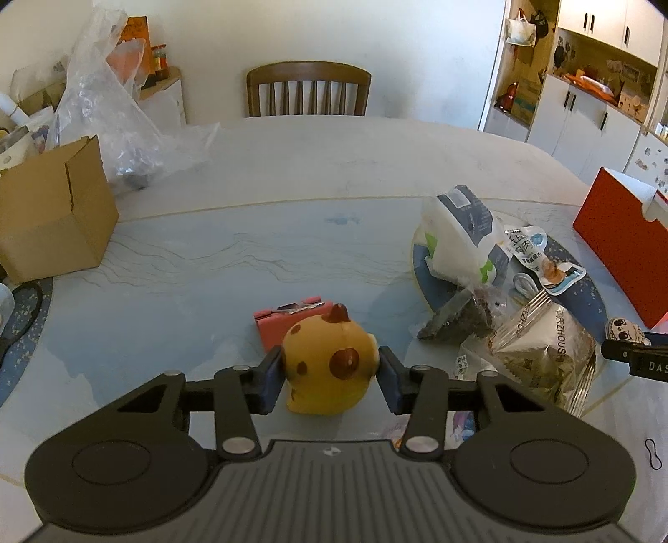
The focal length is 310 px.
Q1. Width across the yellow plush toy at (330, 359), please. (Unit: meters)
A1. 0.039 meters or so.

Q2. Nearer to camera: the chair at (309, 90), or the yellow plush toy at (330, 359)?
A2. The yellow plush toy is closer to the camera.

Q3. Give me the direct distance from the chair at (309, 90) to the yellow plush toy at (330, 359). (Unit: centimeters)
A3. I'd say 119.1 centimeters.

